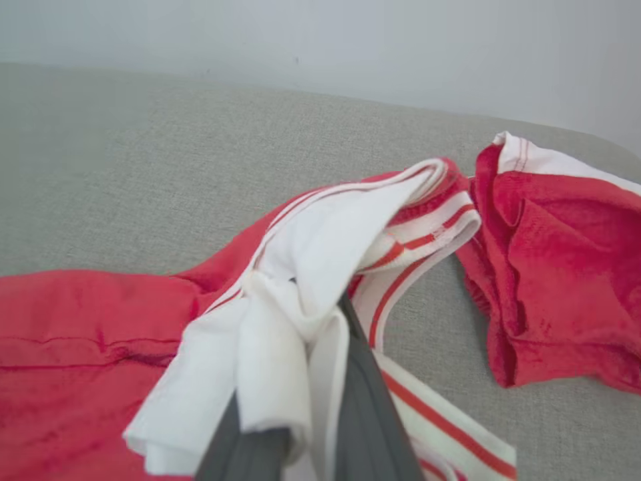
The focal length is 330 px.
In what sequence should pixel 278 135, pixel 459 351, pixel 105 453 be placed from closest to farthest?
pixel 105 453 → pixel 459 351 → pixel 278 135

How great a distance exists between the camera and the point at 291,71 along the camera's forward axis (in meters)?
0.585

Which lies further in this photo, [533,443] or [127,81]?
[127,81]

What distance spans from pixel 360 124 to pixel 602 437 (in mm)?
298

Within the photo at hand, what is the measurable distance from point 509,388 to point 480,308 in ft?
0.166

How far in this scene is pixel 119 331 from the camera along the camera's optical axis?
17.8cm

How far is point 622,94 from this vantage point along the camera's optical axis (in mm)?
507

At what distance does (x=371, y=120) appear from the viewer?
0.328 metres

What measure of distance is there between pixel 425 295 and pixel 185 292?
15.4cm

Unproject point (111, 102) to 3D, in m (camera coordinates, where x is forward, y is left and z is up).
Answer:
(0.320, 0.209, 0.138)

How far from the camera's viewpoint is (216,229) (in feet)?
0.795

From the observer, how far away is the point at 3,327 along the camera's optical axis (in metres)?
0.173

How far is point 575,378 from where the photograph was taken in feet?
0.664

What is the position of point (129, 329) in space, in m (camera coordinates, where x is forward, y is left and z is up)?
(0.179, 0.106, -0.049)

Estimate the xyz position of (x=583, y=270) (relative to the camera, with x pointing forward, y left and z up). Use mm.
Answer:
(210, -172, -20)

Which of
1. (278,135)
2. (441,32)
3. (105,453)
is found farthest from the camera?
(441,32)

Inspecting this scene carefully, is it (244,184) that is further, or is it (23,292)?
(244,184)

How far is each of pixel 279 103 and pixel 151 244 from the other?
19.5cm

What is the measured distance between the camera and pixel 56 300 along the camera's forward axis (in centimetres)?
18.3

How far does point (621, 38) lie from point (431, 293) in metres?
0.527

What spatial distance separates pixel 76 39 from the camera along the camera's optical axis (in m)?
0.612

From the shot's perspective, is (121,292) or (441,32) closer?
(121,292)

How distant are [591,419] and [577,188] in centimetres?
14.2
